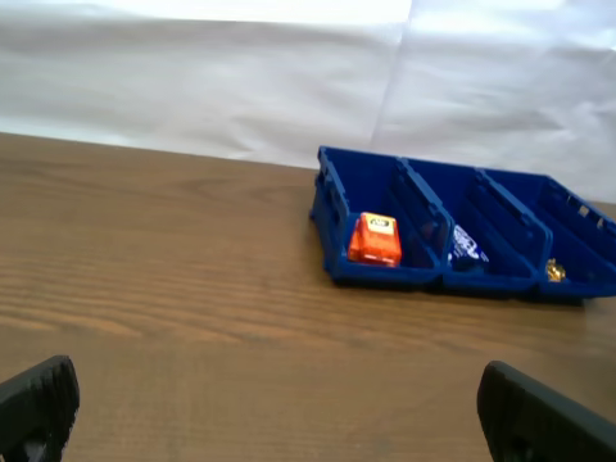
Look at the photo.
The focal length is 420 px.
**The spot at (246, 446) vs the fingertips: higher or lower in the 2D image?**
lower

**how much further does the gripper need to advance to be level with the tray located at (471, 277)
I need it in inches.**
10.6 inches

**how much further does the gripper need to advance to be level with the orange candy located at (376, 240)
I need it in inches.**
11.0 inches

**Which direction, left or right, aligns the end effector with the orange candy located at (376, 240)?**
right

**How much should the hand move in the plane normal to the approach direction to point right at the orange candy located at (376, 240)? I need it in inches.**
3.2 inches to the right, 4.2 inches down

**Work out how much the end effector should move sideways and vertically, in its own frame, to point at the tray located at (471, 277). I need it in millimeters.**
172 millimeters to the right, 138 millimeters down

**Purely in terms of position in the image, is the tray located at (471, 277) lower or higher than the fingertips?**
higher

